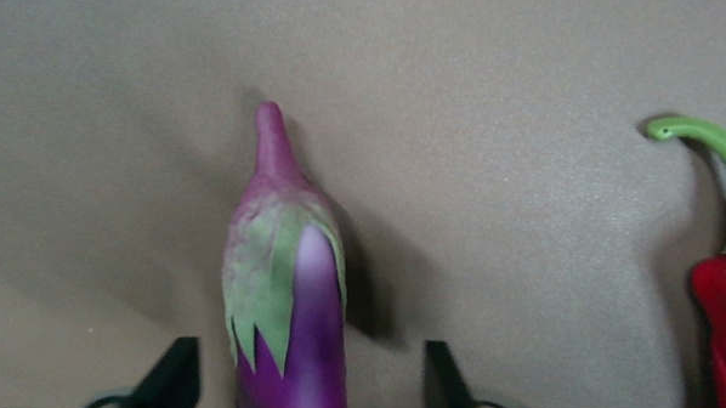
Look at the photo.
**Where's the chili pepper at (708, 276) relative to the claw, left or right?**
right

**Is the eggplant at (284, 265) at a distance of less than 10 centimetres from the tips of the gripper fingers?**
Yes.

